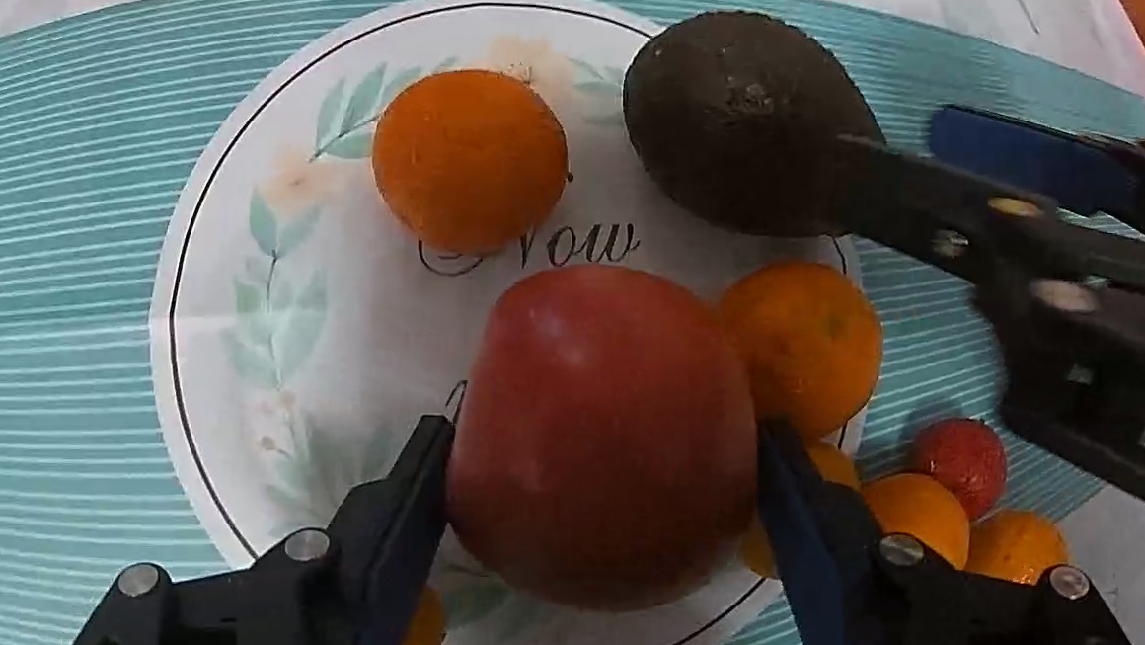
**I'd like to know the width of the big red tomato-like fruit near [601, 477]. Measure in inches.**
1.9

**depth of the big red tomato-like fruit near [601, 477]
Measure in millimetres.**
82

